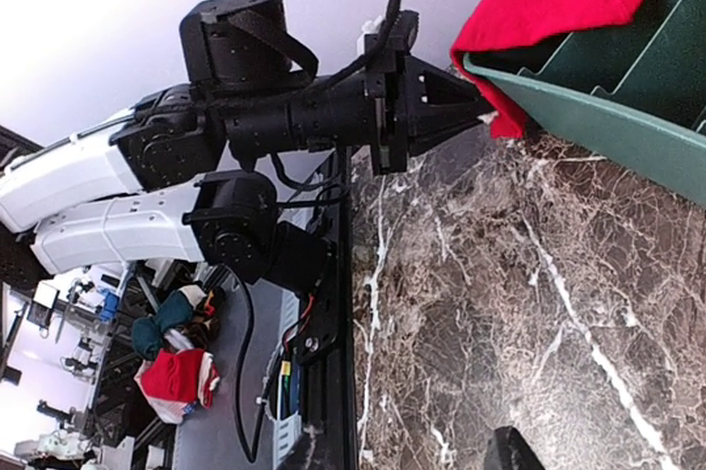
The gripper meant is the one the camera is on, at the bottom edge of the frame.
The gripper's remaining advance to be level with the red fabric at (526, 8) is 250 millimeters.
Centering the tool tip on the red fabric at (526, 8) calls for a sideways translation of 71 millimeters to the right.
